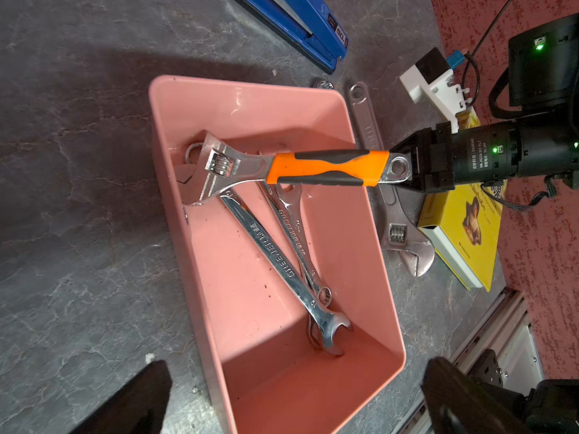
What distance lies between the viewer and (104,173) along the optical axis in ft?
0.67

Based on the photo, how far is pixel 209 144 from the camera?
0.702 ft

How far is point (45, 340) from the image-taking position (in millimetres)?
175

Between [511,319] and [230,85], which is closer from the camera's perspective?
[230,85]

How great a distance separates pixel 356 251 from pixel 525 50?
22.6 centimetres

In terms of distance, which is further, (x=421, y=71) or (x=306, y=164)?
(x=421, y=71)

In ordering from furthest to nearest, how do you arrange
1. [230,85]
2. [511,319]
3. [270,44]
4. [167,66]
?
[511,319] > [270,44] > [167,66] > [230,85]

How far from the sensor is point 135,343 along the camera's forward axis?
0.653 feet

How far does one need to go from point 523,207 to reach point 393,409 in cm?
33.2

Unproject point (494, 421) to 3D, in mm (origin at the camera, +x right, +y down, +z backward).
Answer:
(50, 47, -62)

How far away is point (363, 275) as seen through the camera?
0.25 m

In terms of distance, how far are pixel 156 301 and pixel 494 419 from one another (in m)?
0.21

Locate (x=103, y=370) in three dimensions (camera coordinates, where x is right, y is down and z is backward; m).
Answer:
(-0.128, 0.100, -0.187)

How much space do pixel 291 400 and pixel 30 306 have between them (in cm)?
19.3

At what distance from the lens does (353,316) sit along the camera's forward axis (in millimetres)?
266

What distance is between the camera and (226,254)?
24.1 centimetres

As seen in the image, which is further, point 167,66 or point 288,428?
point 167,66

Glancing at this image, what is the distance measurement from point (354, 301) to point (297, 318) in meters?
0.06

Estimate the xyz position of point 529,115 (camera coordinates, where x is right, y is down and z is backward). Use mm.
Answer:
(232, -92, -251)

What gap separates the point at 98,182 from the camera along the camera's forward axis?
202 mm

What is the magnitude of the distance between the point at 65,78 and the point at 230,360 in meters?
0.24

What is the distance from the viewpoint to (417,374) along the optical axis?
14.32 inches

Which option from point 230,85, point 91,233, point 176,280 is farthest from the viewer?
point 176,280
